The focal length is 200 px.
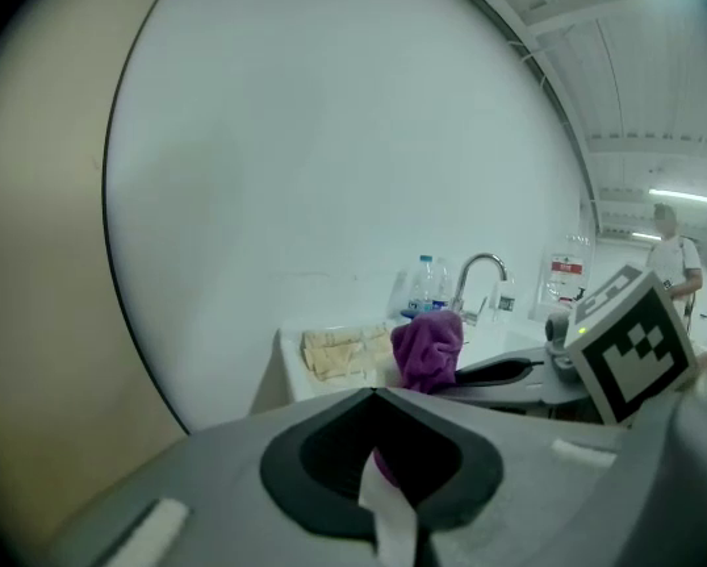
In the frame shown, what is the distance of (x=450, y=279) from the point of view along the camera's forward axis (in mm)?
614

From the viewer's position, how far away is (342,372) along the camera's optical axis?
34.1 cm

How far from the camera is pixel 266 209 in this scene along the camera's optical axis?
1.230 feet

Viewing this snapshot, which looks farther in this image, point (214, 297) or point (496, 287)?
point (496, 287)

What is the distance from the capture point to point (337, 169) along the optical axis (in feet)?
1.359

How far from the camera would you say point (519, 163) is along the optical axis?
2.376ft

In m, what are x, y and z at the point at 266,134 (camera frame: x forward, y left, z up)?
(0.340, 0.184, 0.304)

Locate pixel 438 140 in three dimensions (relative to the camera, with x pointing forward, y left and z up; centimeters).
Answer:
(50.3, -25.2, 44.6)

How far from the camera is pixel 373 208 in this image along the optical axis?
468mm

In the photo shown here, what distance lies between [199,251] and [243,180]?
0.532 feet

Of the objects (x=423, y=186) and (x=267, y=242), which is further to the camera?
(x=423, y=186)

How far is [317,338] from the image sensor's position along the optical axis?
41.3cm

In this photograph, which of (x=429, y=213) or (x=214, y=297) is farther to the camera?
(x=429, y=213)

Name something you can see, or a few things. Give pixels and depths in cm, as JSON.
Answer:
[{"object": "cloth", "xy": [429, 347], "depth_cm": 16.3}]

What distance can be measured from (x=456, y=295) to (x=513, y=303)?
410 mm

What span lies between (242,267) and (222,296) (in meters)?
0.072

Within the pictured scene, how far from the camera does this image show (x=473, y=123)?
0.552m

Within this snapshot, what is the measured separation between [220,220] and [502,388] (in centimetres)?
47.6
